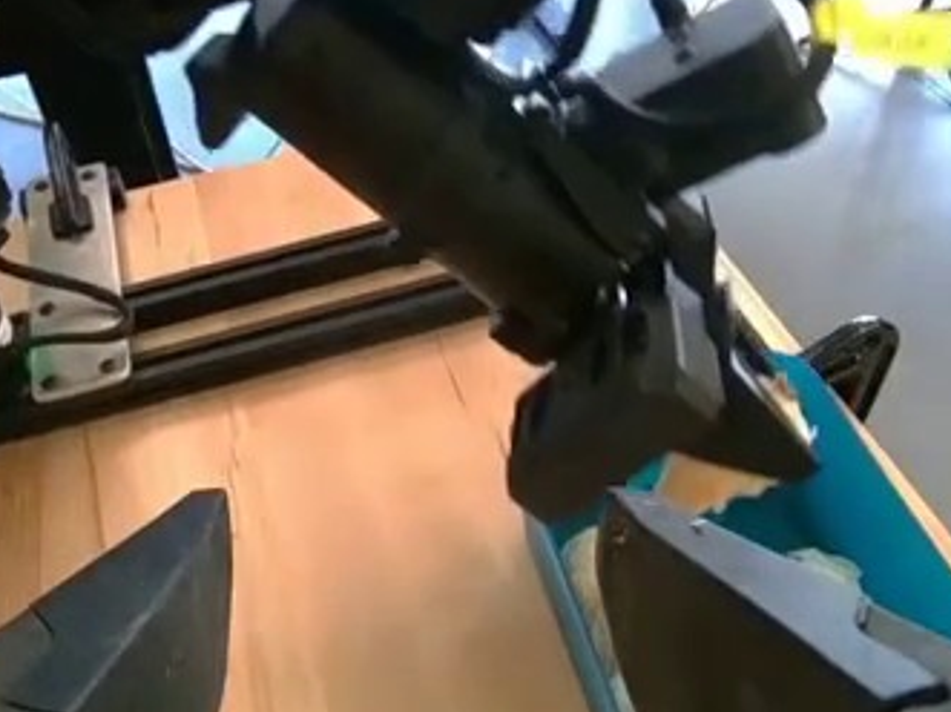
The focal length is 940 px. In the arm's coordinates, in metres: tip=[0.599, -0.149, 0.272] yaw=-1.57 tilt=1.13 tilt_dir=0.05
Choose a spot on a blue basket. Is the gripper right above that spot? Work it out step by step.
Blue basket: at (840, 512)
Going straight down, the gripper lands: below the image
Offset right in the image ≈ 0.159 m
Offset up in the image ≈ 0.152 m
Image right, in the arm's axes = (cos(yaw), sin(yaw)) = (cos(-1.57), sin(-1.57)) = (0.001, -1.000)
Image up, in the arm's axes = (-sin(yaw), cos(yaw)) = (1.000, 0.001)
Move = offset right × image right + offset up × image up = 0.159 × (0.001, -1.000) + 0.152 × (1.000, 0.001) = (0.152, -0.159) m
Target = tip + move = (0.599, -0.149) + (0.152, -0.159) = (0.751, -0.308) m
Length of the move = √(0.152² + (-0.159)²) = 0.220 m
Lined up (within 0.02 m)? 0.220 ≥ 0.02, so no
